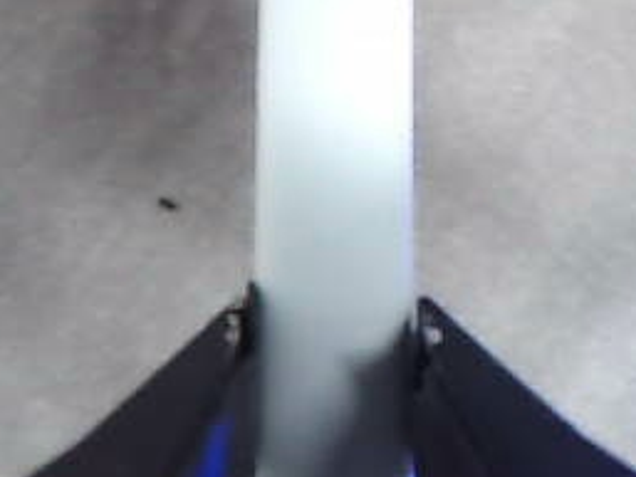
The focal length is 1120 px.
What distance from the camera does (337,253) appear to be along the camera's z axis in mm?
119

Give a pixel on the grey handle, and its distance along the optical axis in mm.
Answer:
[335,11], 115 mm

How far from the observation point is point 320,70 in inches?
4.57

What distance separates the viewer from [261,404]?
123 millimetres

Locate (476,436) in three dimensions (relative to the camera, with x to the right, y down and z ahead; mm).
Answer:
(14, 17, 98)

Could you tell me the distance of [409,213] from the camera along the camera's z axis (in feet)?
0.396

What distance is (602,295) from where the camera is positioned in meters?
0.259

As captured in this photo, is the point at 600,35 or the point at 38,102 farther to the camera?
the point at 38,102

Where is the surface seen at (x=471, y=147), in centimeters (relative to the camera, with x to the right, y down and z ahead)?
(3.7, -2.2, 26.6)

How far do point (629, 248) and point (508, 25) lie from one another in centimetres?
6.0

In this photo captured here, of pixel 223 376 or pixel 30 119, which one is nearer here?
pixel 223 376

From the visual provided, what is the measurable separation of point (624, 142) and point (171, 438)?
7.32 inches

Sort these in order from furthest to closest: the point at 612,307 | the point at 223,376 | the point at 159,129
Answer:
1. the point at 159,129
2. the point at 612,307
3. the point at 223,376

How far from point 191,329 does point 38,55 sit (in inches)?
3.19

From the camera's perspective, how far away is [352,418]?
0.122 m

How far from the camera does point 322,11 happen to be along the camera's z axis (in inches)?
4.54

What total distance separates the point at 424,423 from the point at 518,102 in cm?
16.1

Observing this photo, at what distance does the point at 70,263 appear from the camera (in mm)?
282
